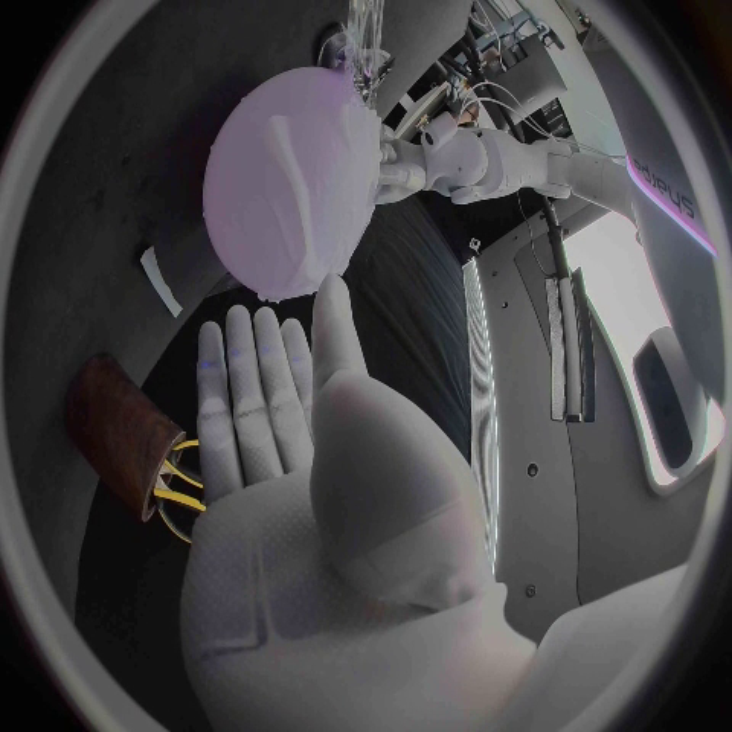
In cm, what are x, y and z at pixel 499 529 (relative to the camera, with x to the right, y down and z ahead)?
(84.2, 80.1, 91.9)

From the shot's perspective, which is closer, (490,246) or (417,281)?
(417,281)

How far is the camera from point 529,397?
117.1 cm

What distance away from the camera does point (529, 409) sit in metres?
1.134

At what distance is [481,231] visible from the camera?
2404 mm

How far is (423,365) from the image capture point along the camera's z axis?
126.1cm

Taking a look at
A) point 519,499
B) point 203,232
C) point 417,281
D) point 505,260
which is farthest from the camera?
point 505,260

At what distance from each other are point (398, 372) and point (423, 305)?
0.609 m

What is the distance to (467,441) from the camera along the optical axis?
1.364m

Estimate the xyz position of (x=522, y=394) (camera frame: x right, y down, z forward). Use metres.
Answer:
(1.198, 0.174, 1.236)

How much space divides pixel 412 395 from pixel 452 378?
1.706ft

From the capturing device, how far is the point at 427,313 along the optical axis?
1489 millimetres

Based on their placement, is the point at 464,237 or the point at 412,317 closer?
the point at 412,317

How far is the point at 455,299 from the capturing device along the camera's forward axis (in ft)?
6.526

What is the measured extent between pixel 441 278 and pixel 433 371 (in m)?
0.995

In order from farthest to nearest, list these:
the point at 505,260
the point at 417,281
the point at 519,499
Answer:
the point at 505,260
the point at 417,281
the point at 519,499

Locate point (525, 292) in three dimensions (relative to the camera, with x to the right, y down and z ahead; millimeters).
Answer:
(1629, -576, 1593)

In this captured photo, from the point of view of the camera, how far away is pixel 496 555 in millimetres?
845

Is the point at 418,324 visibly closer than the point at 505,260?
Yes

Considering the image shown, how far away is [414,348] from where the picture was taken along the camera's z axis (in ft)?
4.102

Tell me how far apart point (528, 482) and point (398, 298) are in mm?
1262

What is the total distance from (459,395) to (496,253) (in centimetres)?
190.9

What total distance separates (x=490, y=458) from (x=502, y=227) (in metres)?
2.584
